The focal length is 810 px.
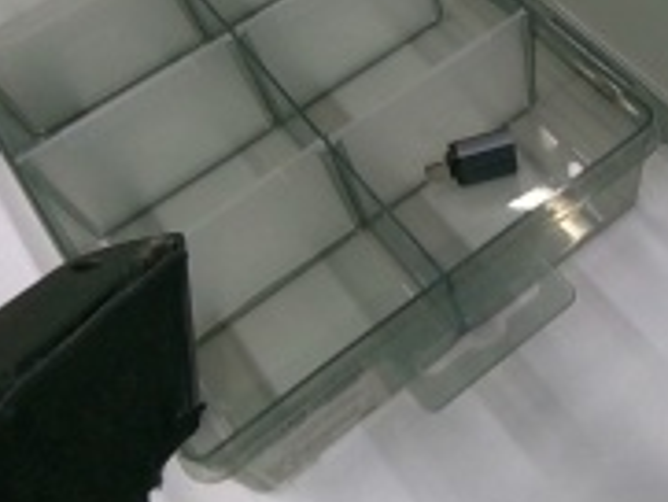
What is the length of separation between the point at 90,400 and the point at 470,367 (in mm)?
111

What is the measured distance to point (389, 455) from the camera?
204 millimetres

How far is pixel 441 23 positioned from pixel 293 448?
0.146 meters

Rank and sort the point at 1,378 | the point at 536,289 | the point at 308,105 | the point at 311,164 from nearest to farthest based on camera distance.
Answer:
the point at 1,378, the point at 536,289, the point at 311,164, the point at 308,105

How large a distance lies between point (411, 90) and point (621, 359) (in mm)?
88

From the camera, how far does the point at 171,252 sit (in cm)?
8.6

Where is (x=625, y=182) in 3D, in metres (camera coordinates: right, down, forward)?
(0.079, -0.018, 0.207)

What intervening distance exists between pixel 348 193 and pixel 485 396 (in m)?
0.065

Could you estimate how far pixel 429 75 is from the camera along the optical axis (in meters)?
0.202

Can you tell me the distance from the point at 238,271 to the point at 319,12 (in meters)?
0.078

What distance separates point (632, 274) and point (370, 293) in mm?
72

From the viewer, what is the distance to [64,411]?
0.072 meters

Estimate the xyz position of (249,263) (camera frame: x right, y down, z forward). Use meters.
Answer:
(-0.021, 0.003, 0.219)

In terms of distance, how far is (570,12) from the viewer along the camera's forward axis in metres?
0.246

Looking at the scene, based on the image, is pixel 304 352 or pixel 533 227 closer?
pixel 533 227

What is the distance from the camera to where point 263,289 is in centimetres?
23.0

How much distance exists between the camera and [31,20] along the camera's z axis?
0.247 meters

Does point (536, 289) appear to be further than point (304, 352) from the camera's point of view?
No

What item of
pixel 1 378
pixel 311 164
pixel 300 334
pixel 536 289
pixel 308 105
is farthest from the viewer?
pixel 308 105

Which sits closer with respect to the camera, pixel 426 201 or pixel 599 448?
pixel 599 448

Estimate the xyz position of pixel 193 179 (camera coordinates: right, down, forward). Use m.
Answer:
(-0.041, -0.022, 0.256)

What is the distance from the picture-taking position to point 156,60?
0.915 feet

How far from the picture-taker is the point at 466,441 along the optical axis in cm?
20.0
